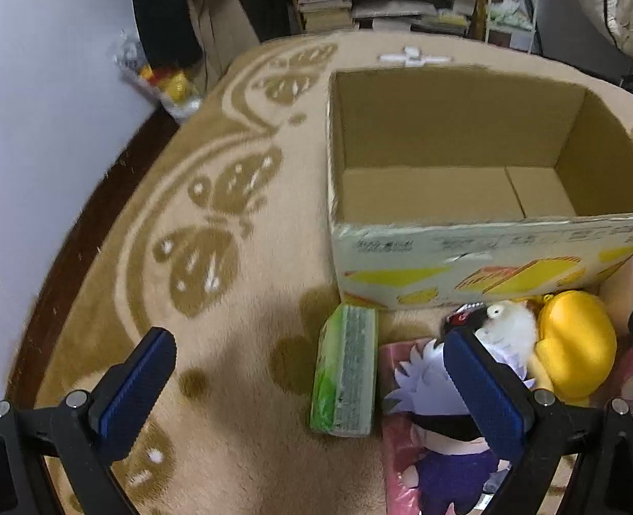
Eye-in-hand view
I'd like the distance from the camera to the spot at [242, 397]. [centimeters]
20.9 centimeters
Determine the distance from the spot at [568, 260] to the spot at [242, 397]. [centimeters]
24.3 centimeters
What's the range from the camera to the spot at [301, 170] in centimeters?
31.1 centimeters
